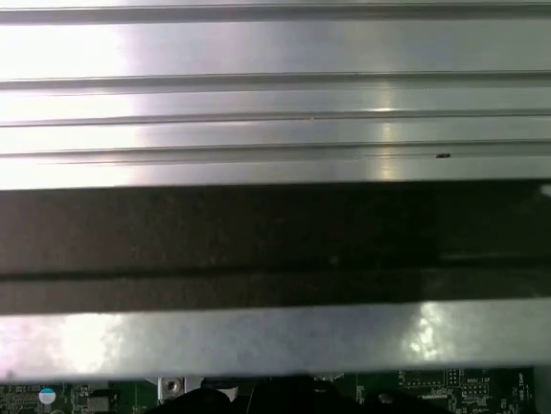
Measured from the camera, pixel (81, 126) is 213 mm away.
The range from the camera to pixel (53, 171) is 212 mm.
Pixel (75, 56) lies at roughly 209 mm from the camera.
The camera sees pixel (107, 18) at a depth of 209 mm.
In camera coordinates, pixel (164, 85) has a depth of 214 mm.
